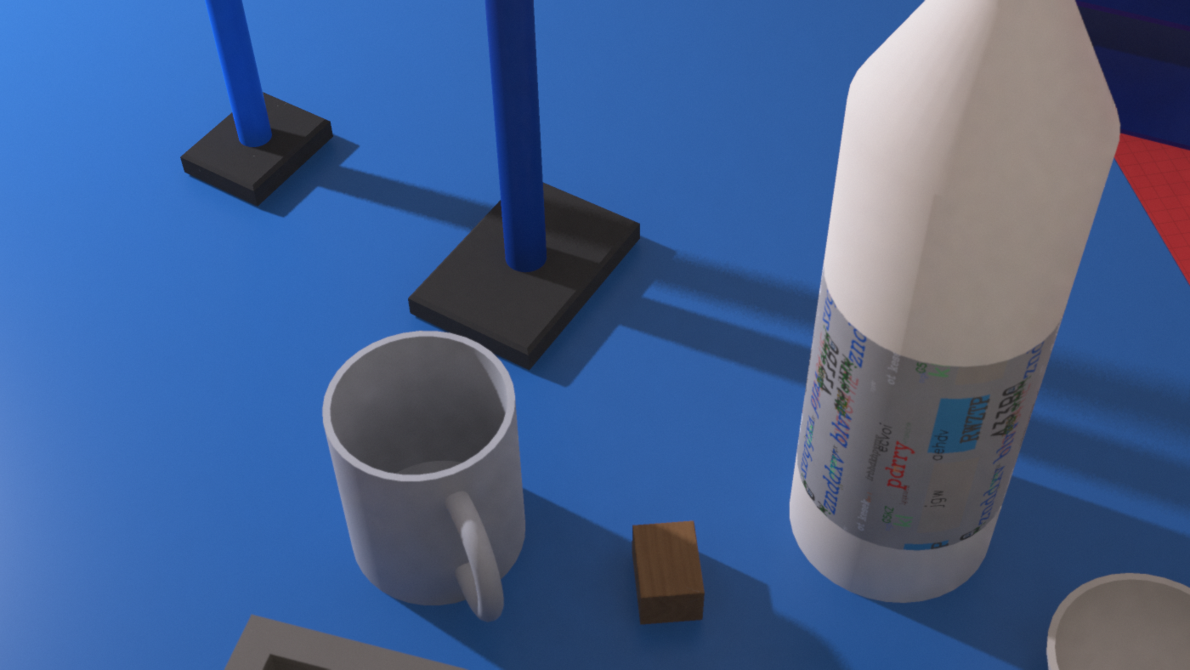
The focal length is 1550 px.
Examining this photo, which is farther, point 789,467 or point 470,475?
point 789,467

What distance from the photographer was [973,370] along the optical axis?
21.27 inches

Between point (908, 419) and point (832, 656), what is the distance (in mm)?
127

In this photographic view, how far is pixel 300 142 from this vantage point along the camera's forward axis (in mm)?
828

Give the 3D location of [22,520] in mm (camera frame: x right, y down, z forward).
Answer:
(-254, 82, 688)

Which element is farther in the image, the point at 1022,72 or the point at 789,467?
the point at 789,467

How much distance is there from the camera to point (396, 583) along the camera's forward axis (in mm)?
650

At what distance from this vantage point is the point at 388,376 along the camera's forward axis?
0.650 metres

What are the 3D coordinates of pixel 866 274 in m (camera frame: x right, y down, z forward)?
(0.092, -0.021, 0.529)

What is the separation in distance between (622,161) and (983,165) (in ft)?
1.241

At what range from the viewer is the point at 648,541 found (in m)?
0.651

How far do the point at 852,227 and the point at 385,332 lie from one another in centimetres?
30.2

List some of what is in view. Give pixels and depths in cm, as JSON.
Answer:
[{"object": "block", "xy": [667, 572], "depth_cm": 64.1}]

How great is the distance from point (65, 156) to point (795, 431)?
0.426 m

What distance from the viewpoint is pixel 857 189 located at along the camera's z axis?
51.2 centimetres

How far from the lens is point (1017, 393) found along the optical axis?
56.2cm

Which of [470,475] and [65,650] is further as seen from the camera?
[65,650]

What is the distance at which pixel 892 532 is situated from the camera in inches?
24.33
